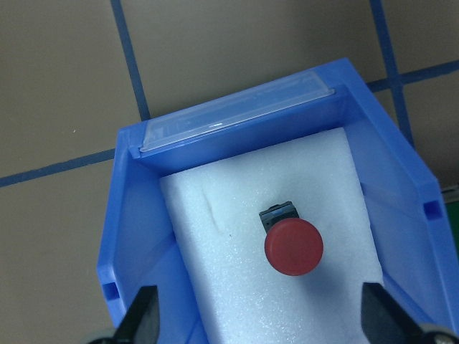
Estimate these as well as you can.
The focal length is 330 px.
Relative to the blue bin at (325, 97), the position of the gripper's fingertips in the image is lower.
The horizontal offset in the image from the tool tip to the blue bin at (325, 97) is 0.058 meters right.
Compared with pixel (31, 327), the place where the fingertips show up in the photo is higher.
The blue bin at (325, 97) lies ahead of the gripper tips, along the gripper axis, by 0.105 meters.
